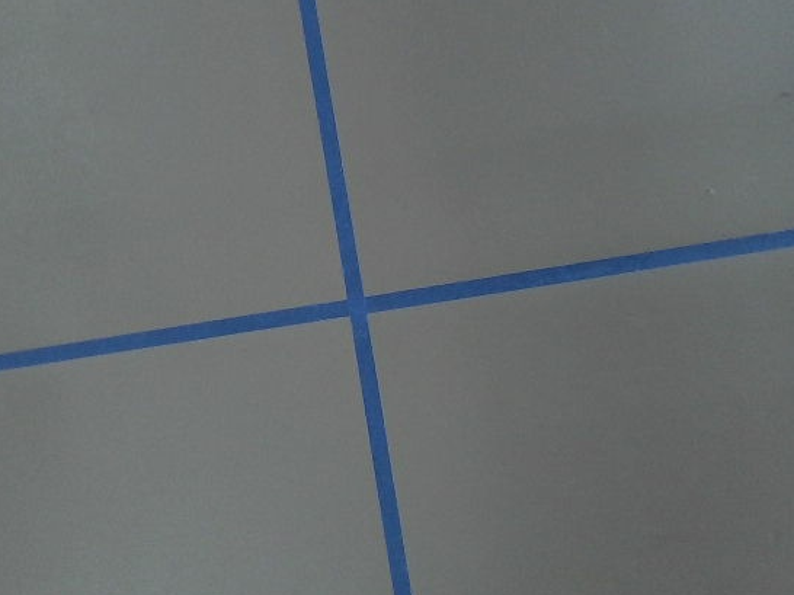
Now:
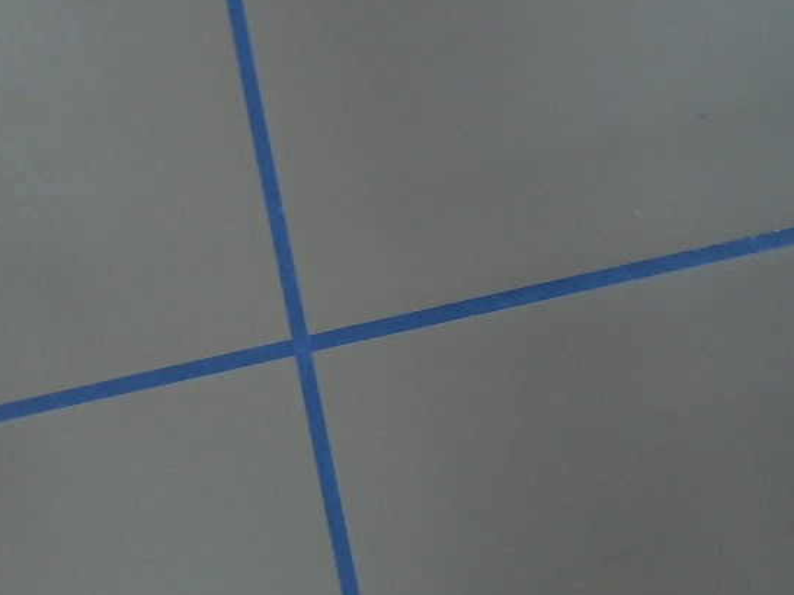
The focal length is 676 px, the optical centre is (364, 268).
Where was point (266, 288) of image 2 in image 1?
[324, 245]
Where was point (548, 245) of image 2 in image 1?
[620, 218]
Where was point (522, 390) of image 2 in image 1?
[582, 366]
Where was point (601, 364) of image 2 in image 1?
[665, 344]
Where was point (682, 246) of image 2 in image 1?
[758, 229]
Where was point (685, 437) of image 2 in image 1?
[747, 424]
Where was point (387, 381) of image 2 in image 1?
[443, 348]
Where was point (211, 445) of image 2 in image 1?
[259, 402]
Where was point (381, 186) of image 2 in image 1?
[449, 147]
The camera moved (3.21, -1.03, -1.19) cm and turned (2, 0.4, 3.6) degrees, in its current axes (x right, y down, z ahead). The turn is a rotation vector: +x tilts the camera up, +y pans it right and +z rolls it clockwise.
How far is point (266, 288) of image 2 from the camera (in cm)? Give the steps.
Match in image 1: (324, 245)
Lens distortion: small
Without the rotation = (324, 245) rotated by (-2, -0.4, -3.6) degrees = (319, 271)
Disparity in x = 319 - 266 = 53 px
Pixels from centre = 319 - 364 = -45 px
Depth = (focal length * move right - pixels from centre * move ahead) / disparity = (676 * 3.21 - (-45) * (-1.19)) / 53 = (2169.96 - 53.55) / 53 = 2116.41 / 53 = 39.9 cm
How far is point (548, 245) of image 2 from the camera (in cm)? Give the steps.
Match in image 1: (620, 218)
Lens distortion: small
Without the rotation = (620, 218) rotated by (-2, -0.4, -3.6) degrees = (611, 226)
Disparity in x = 611 - 548 = 63 px
Pixels from centre = 611 - 364 = 247 px
Depth = (focal length * move right - pixels from centre * move ahead) / disparity = (676 * 3.21 - 247 * (-1.19)) / 63 = (2169.96 - (-293.93)) / 63 = 2463.89 / 63 = 39.1 cm
